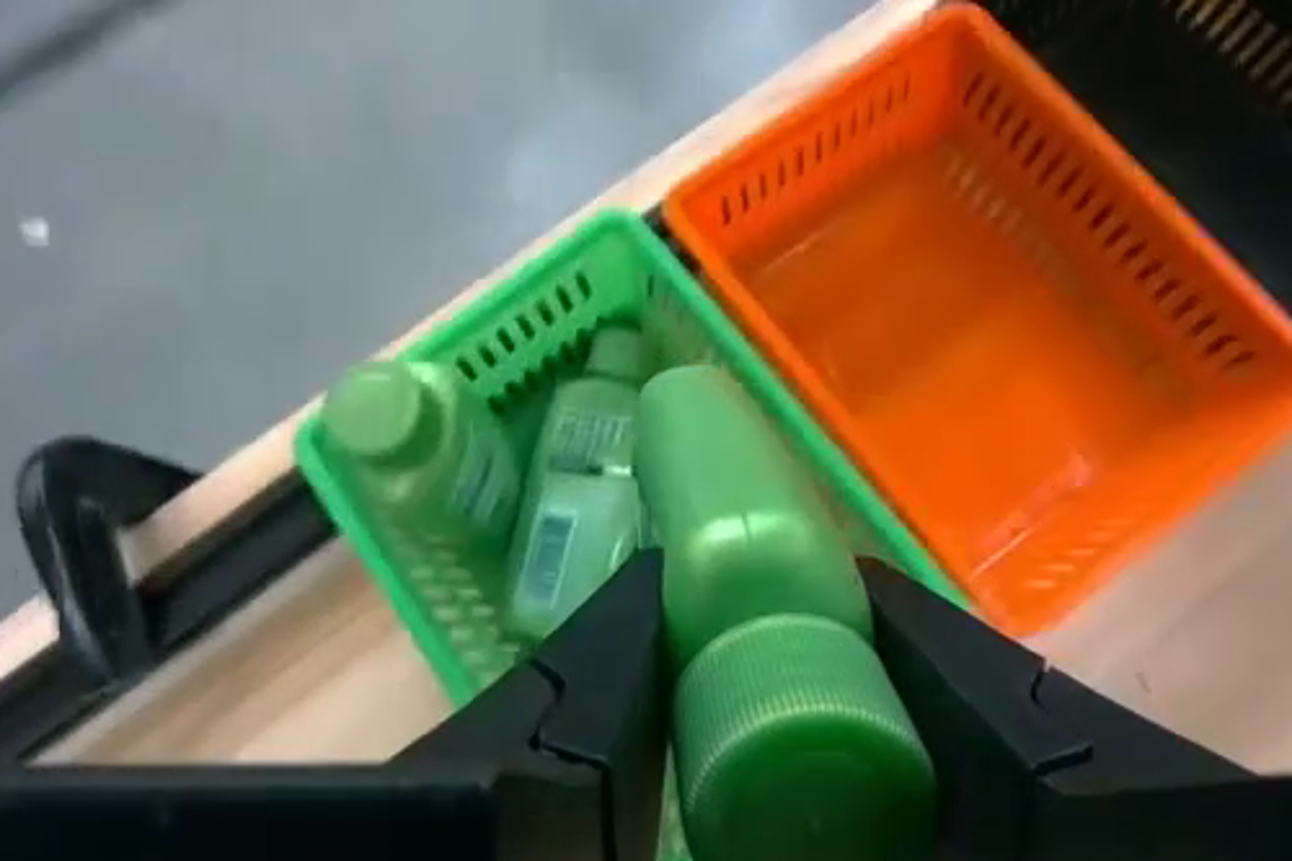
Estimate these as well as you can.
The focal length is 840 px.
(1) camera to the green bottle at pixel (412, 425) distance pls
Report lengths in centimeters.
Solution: 17.8 centimeters.
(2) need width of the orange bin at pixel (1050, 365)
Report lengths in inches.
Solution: 5.9 inches.
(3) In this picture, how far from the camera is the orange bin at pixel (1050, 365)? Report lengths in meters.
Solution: 0.274 meters.
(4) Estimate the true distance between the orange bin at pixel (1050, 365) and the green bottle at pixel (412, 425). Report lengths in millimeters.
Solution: 203 millimeters.
